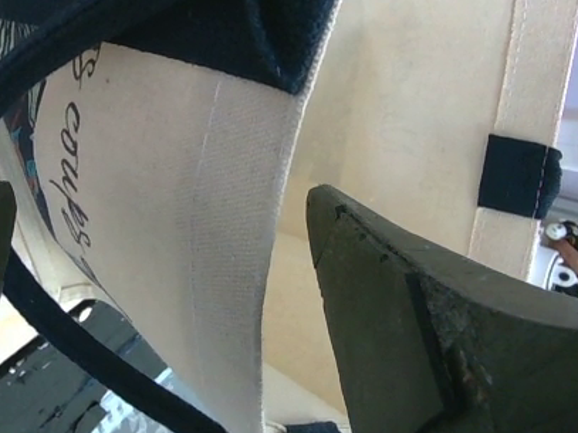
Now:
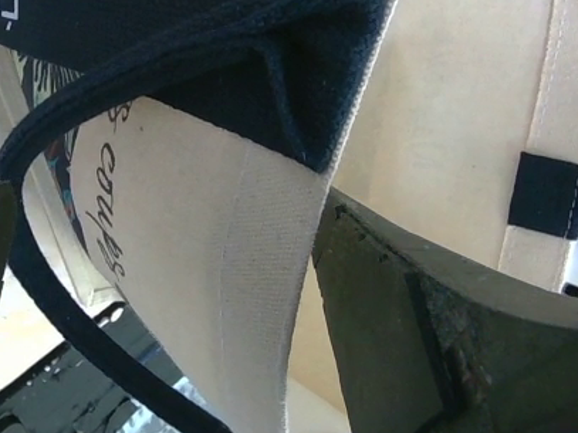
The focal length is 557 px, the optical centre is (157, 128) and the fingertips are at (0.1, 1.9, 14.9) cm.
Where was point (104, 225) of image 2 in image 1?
[69, 191]
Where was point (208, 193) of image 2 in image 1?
[177, 136]
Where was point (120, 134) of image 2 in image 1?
[85, 90]
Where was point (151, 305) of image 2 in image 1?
[118, 276]
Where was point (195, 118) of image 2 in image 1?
[163, 58]
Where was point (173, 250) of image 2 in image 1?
[141, 206]
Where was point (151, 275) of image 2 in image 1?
[117, 238]
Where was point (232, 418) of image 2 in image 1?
[209, 402]
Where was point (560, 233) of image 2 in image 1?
[528, 213]
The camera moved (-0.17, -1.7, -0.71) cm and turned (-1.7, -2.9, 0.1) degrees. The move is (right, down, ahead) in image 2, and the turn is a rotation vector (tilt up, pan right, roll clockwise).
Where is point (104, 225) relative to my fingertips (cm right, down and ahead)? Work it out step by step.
Same point in image 1: (69, 191)
Lens distortion: small
Corrected for the turn = (69, 191) rotated by (1.7, 2.9, -0.1) degrees = (98, 174)
Disparity in y = 174 - 225 = -51 px
Pixels from centre = 174 - 128 = 46 px
Depth = (focal length * move down - pixels from centre * move ahead) / disparity = (557 * (-1.7) - 46 * (-0.71)) / (-51) = (-946.9 - (-32.66)) / (-51) = -914.24 / (-51) = 17.9 cm
Right of the camera = (x - centre x) * depth / focal length = (104 - 157) * 17.9 / 557 = -1.7 cm
Down from the camera = (y - centre y) * depth / focal length = (225 - 128) * 17.9 / 557 = 3.1 cm
From the fingertips = (right, down, depth) - fingertips = (-1.7, 3.1, 17.9) - (0.1, 1.9, 14.9) = (-1.8, 1.2, 3.0) cm
Is that point where the fingertips would close? no
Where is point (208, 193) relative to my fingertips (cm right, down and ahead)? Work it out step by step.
Same point in image 1: (177, 136)
Lens distortion: small
Corrected for the turn = (177, 136) rotated by (1.7, 2.9, -0.1) degrees = (205, 119)
Disparity in y = 119 - 193 = -74 px
Pixels from centre = 119 - 128 = -9 px
Depth = (focal length * move down - pixels from centre * move ahead) / disparity = (557 * (-1.7) - (-9) * (-0.71)) / (-74) = (-946.9 - 6.39) / (-74) = -953.29 / (-74) = 12.9 cm
Right of the camera = (x - centre x) * depth / focal length = (208 - 157) * 12.9 / 557 = 1.2 cm
Down from the camera = (y - centre y) * depth / focal length = (193 - 128) * 12.9 / 557 = 1.5 cm
From the fingertips = (right, down, depth) - fingertips = (1.2, 1.5, 12.9) - (0.1, 1.9, 14.9) = (1.1, -0.4, -2.0) cm
Is that point where the fingertips would close? maybe
